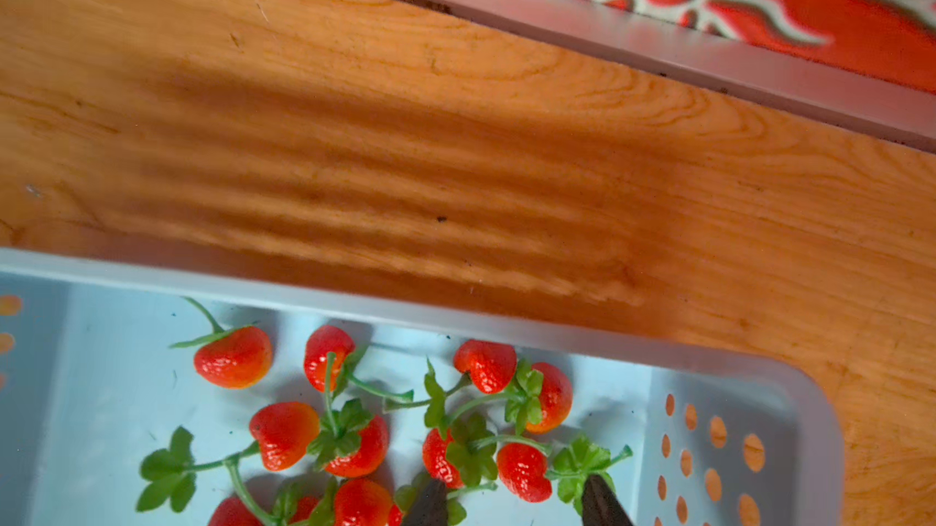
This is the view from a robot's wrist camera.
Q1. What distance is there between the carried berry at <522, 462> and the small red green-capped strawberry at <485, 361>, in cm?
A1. 4.3 cm

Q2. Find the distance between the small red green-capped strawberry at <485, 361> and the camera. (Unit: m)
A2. 0.154 m

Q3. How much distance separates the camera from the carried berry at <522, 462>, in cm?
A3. 15.6 cm

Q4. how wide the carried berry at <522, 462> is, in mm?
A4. 21 mm

